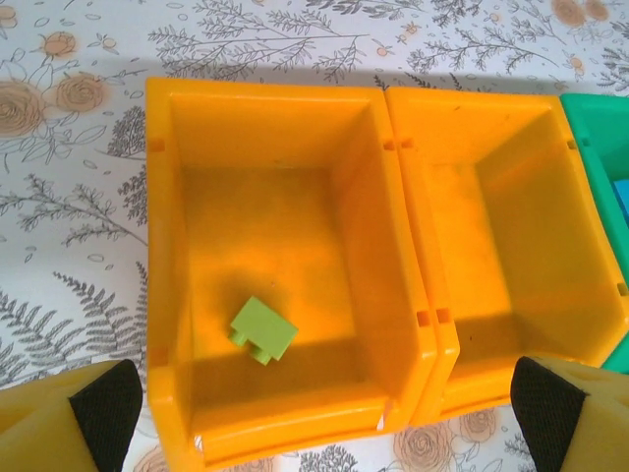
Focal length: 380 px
- I'd like the distance from the camera to point (x=606, y=219). (in inches)
- 8.6 inches.
- is point (x=35, y=307) nearer to camera compared to point (x=164, y=329)
- No.
- Camera distance of point (x=212, y=354) (inches)?
- 8.6 inches.
- Farther one, point (x=335, y=276) or point (x=435, y=279)?
- Point (x=335, y=276).
- How far is point (x=434, y=409) away from point (x=35, y=307) (inches)?
- 8.7 inches.
- Find the depth of point (x=434, y=409). (in inches)
- 7.8 inches.
